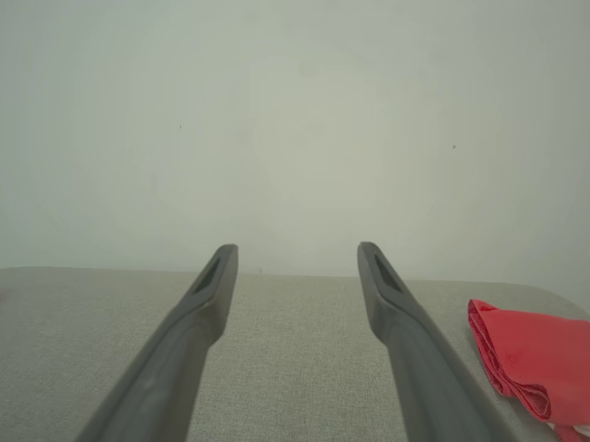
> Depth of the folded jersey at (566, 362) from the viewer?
0.234 m
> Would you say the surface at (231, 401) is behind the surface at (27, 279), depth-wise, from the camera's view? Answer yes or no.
no
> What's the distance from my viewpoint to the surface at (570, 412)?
0.184 m
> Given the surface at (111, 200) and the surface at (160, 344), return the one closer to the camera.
the surface at (160, 344)
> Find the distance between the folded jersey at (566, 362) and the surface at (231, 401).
0.289 m
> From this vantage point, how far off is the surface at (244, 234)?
0.684 m
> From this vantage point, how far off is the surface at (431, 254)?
0.617 m
